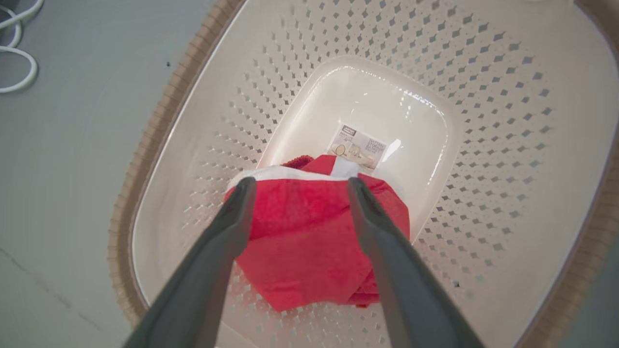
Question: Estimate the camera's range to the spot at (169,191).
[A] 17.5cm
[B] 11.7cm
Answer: A

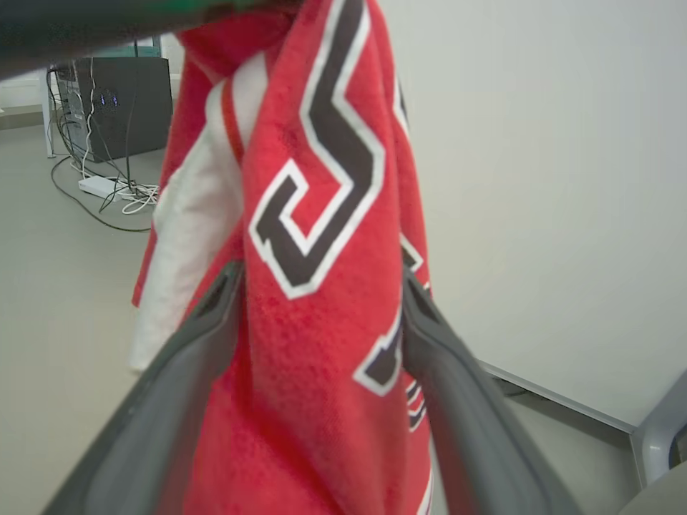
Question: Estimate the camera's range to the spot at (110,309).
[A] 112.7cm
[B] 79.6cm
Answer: B

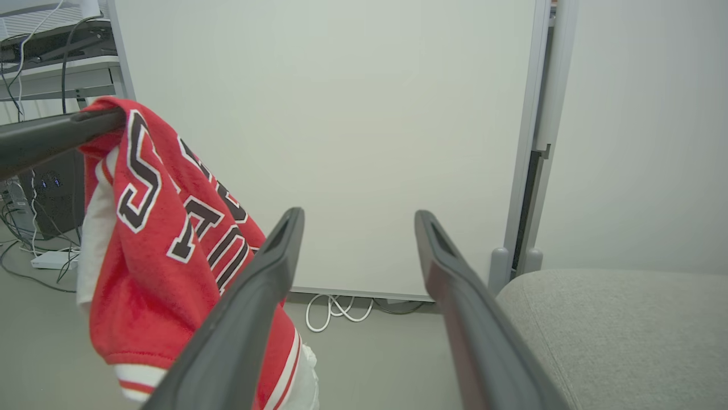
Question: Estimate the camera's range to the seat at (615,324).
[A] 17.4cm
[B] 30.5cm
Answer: B

